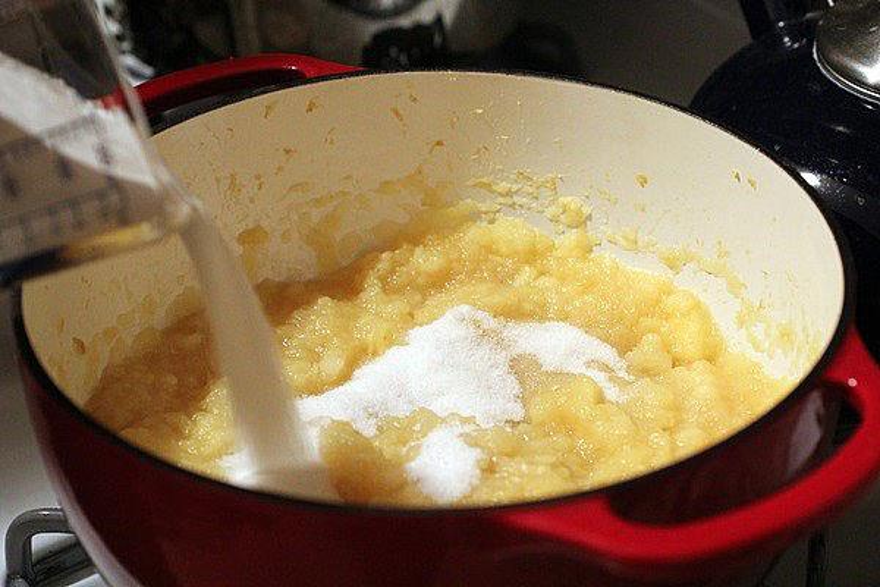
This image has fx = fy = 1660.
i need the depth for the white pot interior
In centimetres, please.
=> 60.6
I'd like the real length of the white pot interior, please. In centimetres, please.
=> 27.4
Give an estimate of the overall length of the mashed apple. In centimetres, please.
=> 22.8
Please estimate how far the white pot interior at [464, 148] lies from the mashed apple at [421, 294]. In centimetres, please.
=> 5.6
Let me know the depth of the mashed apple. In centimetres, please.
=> 59.9
